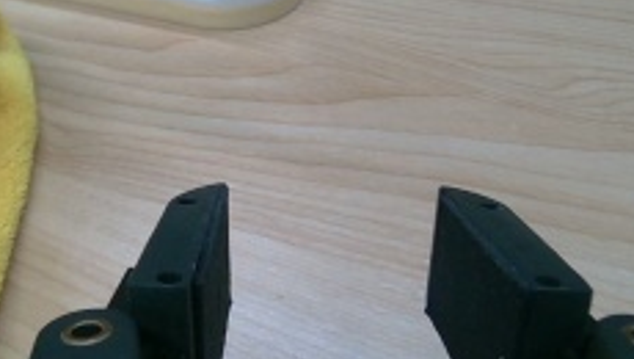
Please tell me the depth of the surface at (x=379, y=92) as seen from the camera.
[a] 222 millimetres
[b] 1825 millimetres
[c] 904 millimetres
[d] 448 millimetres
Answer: [a]
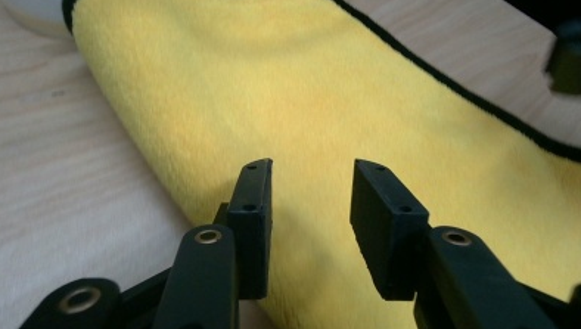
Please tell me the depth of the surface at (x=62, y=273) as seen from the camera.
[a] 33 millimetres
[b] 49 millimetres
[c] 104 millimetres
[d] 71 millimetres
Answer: [c]
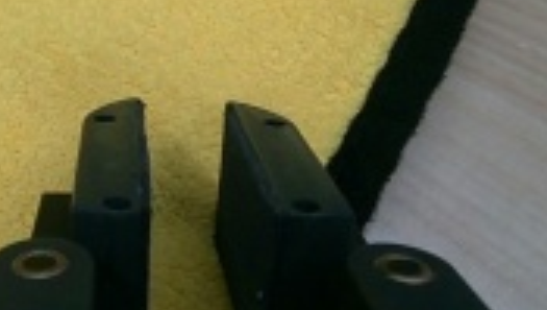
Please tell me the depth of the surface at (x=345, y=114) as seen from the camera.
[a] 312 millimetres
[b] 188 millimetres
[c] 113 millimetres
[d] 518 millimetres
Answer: [c]
